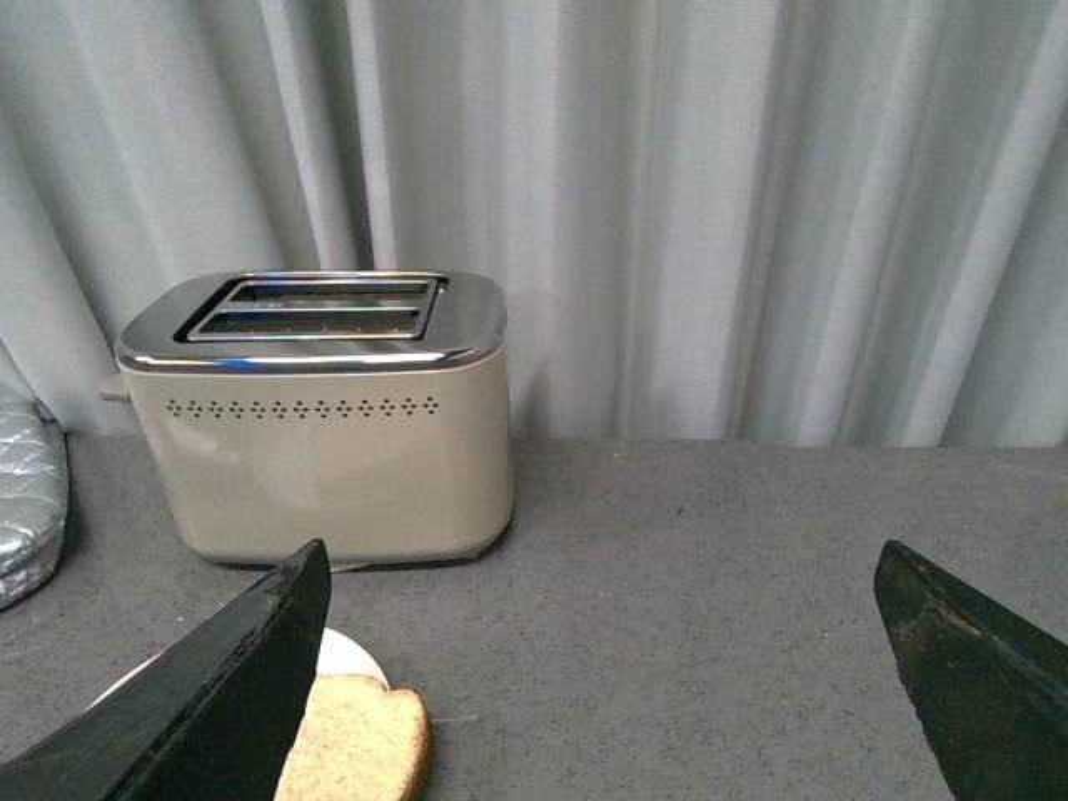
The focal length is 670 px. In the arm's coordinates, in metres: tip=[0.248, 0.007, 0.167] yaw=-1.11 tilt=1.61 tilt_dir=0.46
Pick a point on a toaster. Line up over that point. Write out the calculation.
Toaster: at (326, 418)
Where the gripper would land: below the picture
Error right in the picture ≈ -0.142 m
Error up in the picture ≈ 0.285 m
Picture right, in the arm's axes = (cos(yaw), sin(yaw)) = (cos(-1.11), sin(-1.11)) = (0.445, -0.896)
Picture up, in the arm's axes = (-sin(yaw), cos(yaw)) = (0.896, 0.445)
Move = error right · picture right + error up · picture up = -0.142 · (0.445, -0.896) + 0.285 · (0.896, 0.445) = (0.192, 0.254) m
Target = tip + move = (0.248, 0.007) + (0.192, 0.254) = (0.440, 0.261) m
Length of the move = √(0.192² + 0.254²) = 0.318 m
Lined up to begin with (within 0.02 m)? 0.318 ≥ 0.02, so no
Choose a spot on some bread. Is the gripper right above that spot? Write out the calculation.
Bread: at (352, 735)
Where the gripper would land: below the picture
Error right in the picture ≈ -0.112 m
Error up in the picture ≈ 0.150 m
Picture right, in the arm's axes = (cos(yaw), sin(yaw)) = (cos(-1.11), sin(-1.11)) = (0.445, -0.896)
Picture up, in the arm's axes = (-sin(yaw), cos(yaw)) = (0.896, 0.445)
Move = error right · picture right + error up · picture up = -0.112 · (0.445, -0.896) + 0.150 · (0.896, 0.445) = (0.085, 0.167) m
Target = tip + move = (0.248, 0.007) + (0.085, 0.167) = (0.333, 0.174) m
Length of the move = √(0.085² + 0.167²) = 0.187 m
Lined up (within 0.02 m)? 0.187 ≥ 0.02, so no
